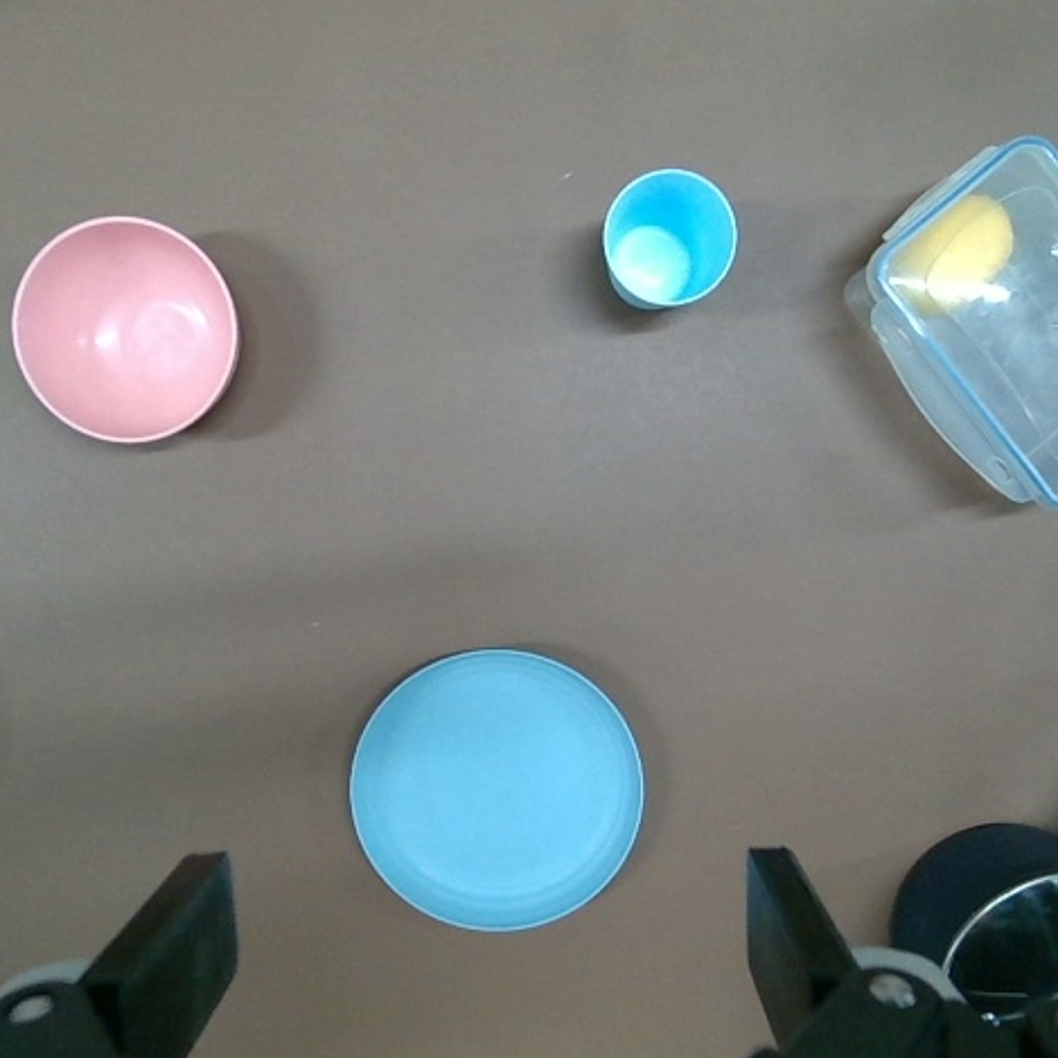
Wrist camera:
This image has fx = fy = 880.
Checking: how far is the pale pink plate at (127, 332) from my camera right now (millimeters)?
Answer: approx. 559 millimeters
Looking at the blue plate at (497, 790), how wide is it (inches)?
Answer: approx. 7.9 inches
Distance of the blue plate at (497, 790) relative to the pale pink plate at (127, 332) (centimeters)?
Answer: approx. 39.2 centimeters
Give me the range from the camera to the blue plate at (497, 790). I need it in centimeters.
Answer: approx. 61.0 centimeters
